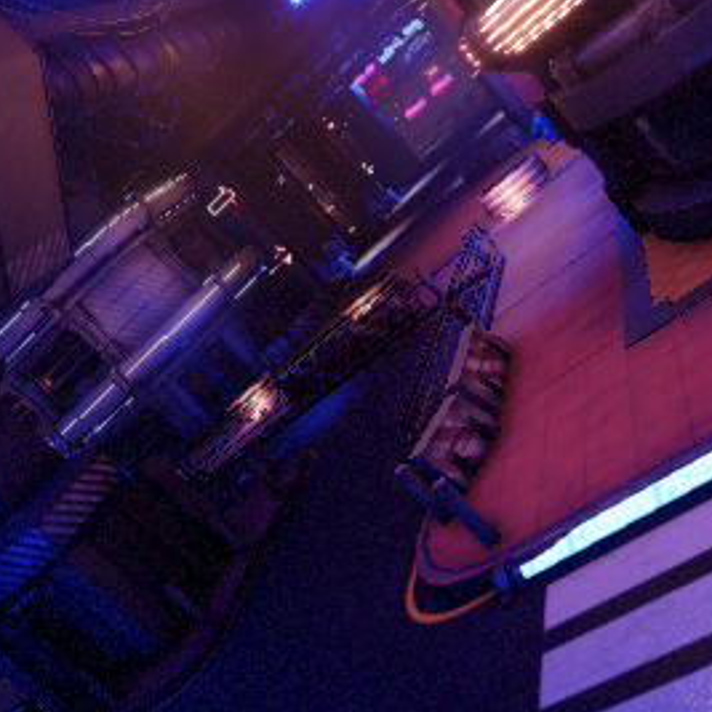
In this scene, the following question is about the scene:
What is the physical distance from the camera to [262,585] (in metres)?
16.4

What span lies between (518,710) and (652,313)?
6.57 meters

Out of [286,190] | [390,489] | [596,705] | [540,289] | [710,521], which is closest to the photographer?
[596,705]

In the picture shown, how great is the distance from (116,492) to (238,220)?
24.8 meters

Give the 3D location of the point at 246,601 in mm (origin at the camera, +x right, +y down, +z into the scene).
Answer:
(-2077, 4803, 16323)

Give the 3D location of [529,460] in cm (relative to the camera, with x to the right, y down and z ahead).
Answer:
(240, 146, 1152)

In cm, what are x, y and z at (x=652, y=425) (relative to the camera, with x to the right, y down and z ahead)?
(349, 84, 981)

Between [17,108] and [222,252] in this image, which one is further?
[222,252]

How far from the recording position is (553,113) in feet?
48.7

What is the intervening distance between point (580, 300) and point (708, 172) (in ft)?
10.6

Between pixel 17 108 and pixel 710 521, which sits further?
pixel 17 108

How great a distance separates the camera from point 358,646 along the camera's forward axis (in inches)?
446

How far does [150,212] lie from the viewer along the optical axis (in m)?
37.2

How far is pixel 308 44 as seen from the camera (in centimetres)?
4013

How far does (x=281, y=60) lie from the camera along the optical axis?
37.8m

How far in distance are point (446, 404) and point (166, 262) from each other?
87.8ft

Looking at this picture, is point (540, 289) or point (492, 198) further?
point (492, 198)

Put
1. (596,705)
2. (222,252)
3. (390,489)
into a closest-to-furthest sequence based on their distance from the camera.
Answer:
(596,705) < (390,489) < (222,252)

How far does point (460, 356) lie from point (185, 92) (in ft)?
95.8

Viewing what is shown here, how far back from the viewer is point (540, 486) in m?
10.7

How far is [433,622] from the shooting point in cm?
1035

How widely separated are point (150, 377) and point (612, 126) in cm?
2598

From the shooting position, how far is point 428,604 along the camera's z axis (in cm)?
1083
